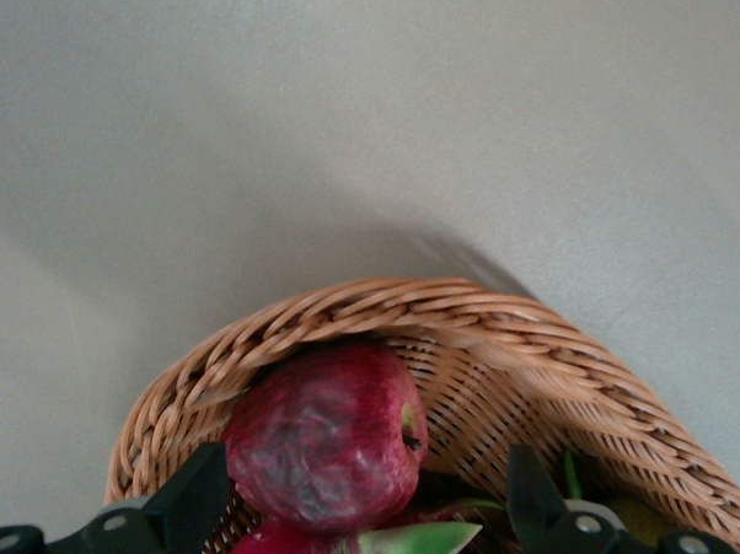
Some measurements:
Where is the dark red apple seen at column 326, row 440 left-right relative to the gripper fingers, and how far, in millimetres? left by 14
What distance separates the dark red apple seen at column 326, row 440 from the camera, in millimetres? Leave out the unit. 163
